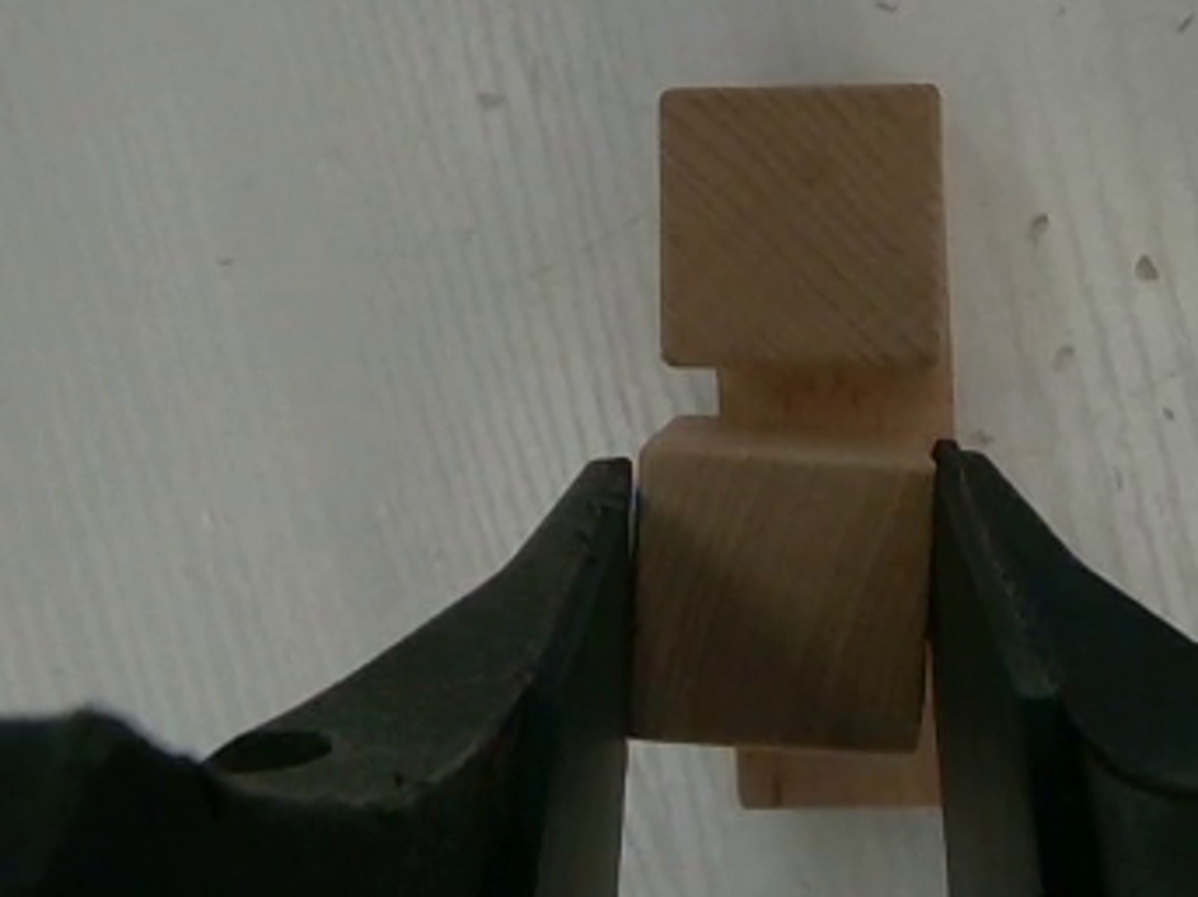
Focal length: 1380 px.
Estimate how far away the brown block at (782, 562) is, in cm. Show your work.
Actual size ≈ 3.2 cm
Edge pixels: (775, 743), (788, 436)
Apparent size = sqrt((788 - 775)^2 + (743 - 436)^2) = 307 px
Distance from the camera = focal length * actual size / apparent size = 1380 * 3.2 / 307 = 14.4 cm
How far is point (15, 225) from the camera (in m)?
0.20
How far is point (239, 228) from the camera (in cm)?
19.3
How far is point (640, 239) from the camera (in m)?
0.19
